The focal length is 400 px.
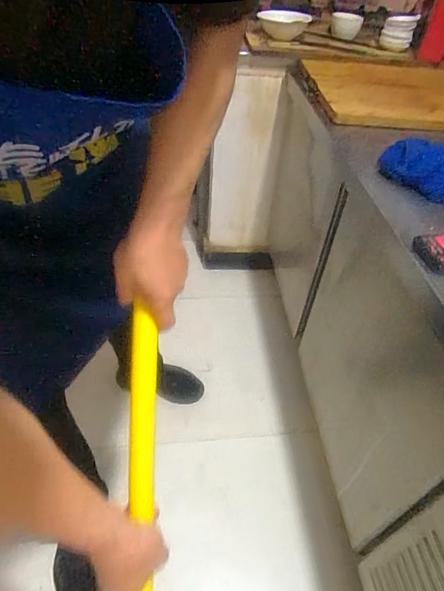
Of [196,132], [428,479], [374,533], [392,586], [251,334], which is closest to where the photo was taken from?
[196,132]

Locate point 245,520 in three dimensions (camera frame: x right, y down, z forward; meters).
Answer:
(0.064, 0.611, 1.065)

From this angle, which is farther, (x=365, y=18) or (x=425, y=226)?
(x=365, y=18)

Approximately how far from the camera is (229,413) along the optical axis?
1269 mm

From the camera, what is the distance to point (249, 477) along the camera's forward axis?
44.88 inches

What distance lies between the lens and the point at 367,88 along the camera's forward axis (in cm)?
109.4

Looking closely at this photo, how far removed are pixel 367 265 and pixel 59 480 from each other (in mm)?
597

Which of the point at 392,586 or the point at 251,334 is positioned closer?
the point at 392,586

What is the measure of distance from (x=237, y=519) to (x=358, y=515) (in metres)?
0.403

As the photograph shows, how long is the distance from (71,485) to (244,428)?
0.895m

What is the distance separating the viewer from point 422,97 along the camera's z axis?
982 millimetres

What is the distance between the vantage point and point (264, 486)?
1117mm

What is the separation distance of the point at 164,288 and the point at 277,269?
3.401 ft

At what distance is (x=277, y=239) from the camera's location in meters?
1.472

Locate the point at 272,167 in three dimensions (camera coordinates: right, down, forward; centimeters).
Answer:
(18.5, -46.6, 144.7)

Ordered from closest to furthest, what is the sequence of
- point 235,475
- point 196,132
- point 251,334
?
1. point 196,132
2. point 235,475
3. point 251,334

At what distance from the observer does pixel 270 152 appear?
144.3 centimetres

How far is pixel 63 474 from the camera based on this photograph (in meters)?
0.393

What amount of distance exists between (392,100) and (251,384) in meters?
0.922

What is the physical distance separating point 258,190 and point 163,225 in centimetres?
112.9

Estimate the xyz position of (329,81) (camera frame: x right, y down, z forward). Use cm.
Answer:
(31.3, -62.0, 115.1)

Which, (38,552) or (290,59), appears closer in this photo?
(38,552)

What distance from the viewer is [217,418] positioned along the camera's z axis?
4.127ft
